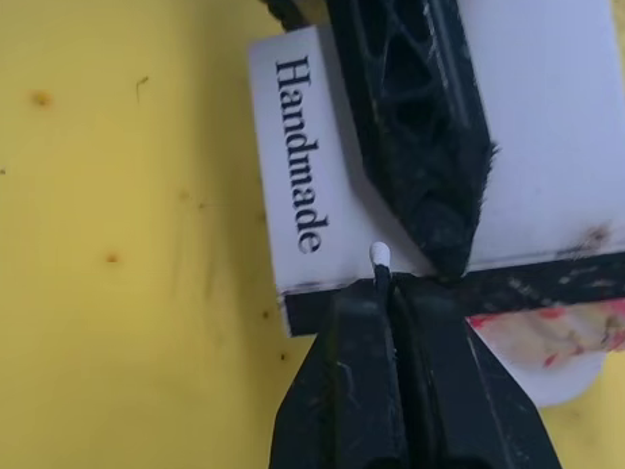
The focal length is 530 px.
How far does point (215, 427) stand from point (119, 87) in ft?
0.392

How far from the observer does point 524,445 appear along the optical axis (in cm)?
6.1

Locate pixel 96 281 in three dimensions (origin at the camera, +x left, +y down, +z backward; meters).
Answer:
(0.064, 0.014, -0.160)

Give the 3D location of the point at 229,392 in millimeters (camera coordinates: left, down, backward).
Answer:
(26, 49, -164)

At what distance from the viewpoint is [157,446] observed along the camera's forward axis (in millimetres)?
151

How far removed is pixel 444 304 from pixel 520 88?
58mm

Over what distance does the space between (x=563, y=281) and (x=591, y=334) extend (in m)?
0.078

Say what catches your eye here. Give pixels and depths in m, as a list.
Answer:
- matchbox (537, 146): 0.112 m
- match (380, 260): 0.111 m

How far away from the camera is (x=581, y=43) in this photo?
0.111 meters

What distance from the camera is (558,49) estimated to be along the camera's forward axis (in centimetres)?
11.2

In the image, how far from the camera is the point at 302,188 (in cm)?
13.0

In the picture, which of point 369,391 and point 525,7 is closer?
point 369,391

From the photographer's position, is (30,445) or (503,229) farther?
(30,445)

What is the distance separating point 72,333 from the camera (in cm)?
15.2

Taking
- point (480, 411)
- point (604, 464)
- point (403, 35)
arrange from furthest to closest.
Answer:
point (604, 464), point (403, 35), point (480, 411)

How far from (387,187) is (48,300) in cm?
10.3

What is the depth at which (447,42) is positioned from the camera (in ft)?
0.355

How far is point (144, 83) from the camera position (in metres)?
0.192
